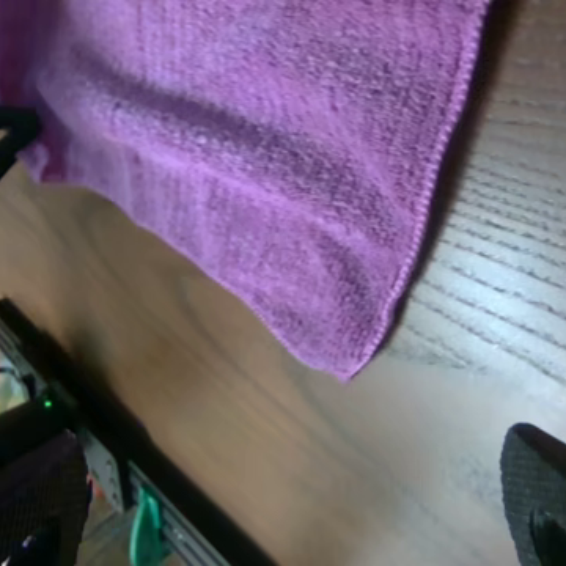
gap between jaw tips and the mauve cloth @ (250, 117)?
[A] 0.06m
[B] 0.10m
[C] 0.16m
[C]
